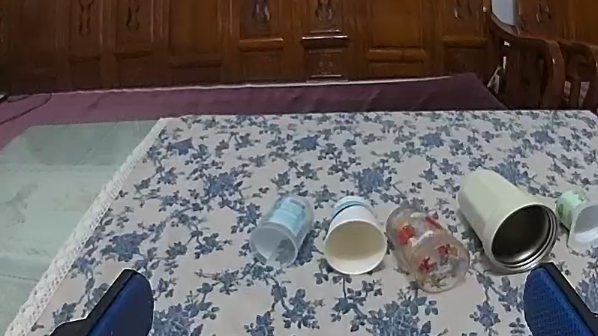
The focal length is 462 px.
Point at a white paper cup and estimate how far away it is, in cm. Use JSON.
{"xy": [356, 236], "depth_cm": 49.9}
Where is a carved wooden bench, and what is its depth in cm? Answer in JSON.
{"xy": [236, 7], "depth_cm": 154.8}
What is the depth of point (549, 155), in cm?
77.5
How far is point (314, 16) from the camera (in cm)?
155.7
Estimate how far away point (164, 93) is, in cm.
148.7
